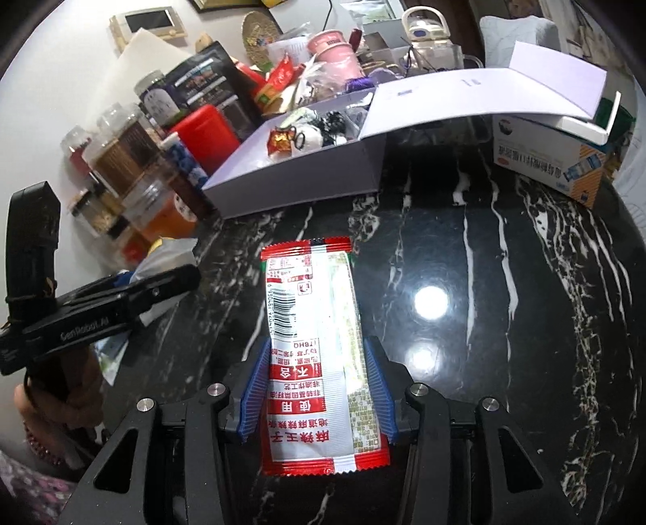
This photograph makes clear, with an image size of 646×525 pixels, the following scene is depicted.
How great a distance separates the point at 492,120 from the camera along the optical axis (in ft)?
0.508

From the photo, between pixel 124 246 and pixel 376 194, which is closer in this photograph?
pixel 376 194

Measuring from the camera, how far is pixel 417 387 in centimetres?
7.6

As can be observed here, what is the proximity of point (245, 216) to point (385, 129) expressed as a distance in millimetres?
209

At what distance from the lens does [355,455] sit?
0.084 meters

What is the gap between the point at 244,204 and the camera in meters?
0.299

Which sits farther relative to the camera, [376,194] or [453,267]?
[376,194]

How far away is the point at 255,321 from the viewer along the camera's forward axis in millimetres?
197

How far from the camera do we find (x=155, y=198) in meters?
0.273

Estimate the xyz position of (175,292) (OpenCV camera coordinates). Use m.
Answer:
(-0.094, 0.012, 0.145)

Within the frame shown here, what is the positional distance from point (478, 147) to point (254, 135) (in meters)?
0.353

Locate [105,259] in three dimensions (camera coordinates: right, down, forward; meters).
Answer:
(-0.390, -0.030, 0.334)

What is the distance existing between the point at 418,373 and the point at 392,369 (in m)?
0.046

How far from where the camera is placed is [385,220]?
0.204m

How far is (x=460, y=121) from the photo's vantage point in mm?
261

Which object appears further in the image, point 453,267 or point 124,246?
point 124,246

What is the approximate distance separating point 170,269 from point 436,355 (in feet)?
0.607

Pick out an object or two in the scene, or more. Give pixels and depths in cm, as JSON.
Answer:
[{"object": "red-and-white snack packet", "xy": [315, 343], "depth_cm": 11.8}, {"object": "black marble bench", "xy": [504, 323], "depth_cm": 11.5}]
